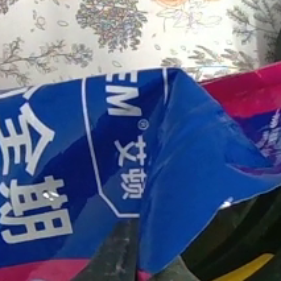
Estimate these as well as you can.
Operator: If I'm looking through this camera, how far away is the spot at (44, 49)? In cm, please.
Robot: 41.6 cm.
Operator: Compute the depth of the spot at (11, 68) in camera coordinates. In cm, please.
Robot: 40.4 cm.
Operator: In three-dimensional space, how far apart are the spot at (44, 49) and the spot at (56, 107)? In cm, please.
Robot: 26.2 cm.
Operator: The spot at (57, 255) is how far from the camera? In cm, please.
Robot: 16.4 cm.
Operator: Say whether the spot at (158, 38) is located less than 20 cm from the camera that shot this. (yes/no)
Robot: No.
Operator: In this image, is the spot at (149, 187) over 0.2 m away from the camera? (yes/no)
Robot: No.
